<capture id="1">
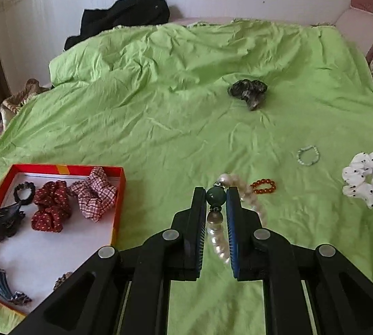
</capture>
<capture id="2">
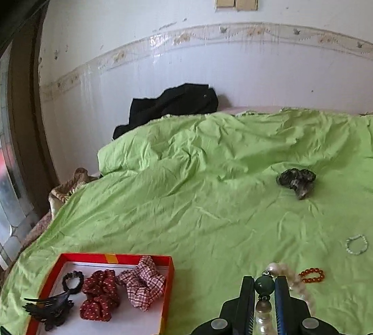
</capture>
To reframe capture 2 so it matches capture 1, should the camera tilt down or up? down
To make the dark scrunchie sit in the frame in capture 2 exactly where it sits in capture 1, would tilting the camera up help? no
